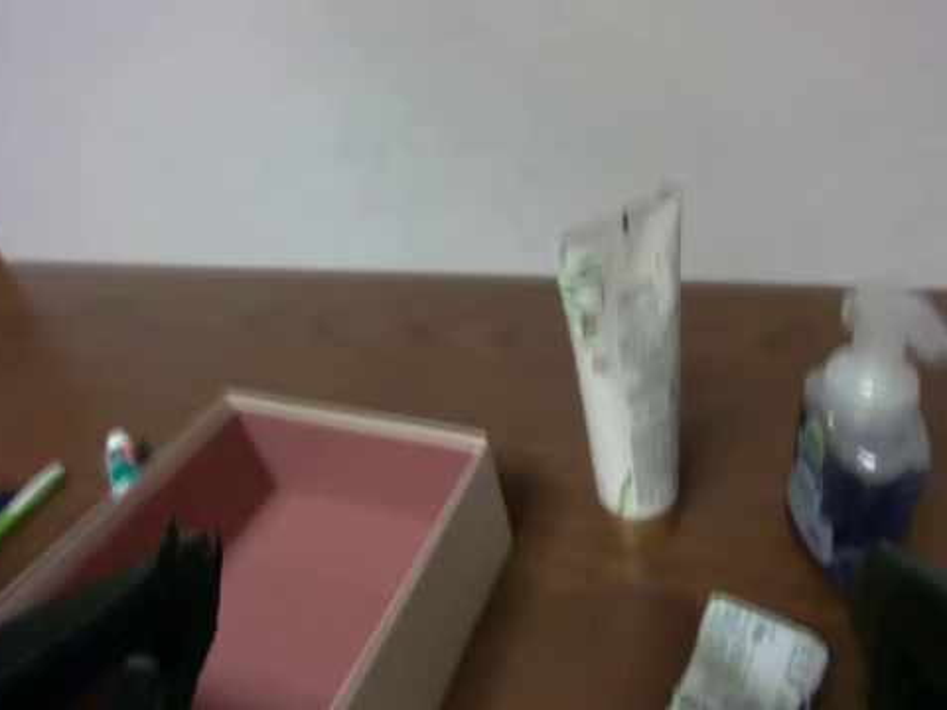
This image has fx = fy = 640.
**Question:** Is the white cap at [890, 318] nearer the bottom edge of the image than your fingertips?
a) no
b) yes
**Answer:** a) no

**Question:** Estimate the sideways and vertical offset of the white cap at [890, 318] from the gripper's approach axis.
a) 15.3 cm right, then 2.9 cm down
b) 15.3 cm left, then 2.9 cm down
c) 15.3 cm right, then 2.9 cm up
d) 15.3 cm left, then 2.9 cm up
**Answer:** a) 15.3 cm right, then 2.9 cm down

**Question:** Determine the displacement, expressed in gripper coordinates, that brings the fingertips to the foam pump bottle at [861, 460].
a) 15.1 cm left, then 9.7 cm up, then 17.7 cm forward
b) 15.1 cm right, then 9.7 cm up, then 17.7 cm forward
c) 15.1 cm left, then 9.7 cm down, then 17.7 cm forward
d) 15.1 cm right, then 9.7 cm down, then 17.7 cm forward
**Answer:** d) 15.1 cm right, then 9.7 cm down, then 17.7 cm forward

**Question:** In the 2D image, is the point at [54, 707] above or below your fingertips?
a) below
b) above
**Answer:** a) below

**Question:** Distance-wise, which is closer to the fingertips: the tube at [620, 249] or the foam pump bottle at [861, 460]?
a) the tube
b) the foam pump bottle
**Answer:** a) the tube

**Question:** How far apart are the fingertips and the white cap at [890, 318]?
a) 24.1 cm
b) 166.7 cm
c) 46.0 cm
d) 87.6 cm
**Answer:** a) 24.1 cm

